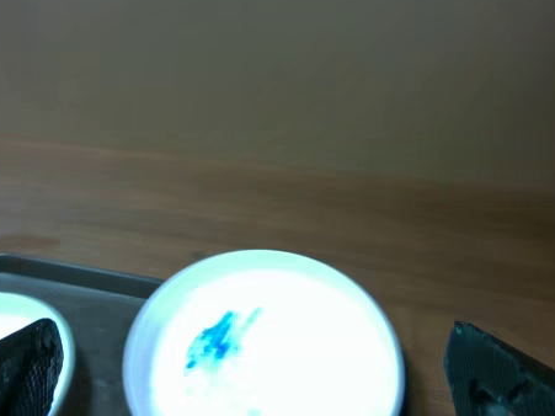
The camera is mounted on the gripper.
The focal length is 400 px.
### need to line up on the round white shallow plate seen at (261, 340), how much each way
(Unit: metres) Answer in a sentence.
The planar move that aligns the end effector with the round white shallow plate seen at (261, 340) is 0.005 m to the right and 0.156 m down.

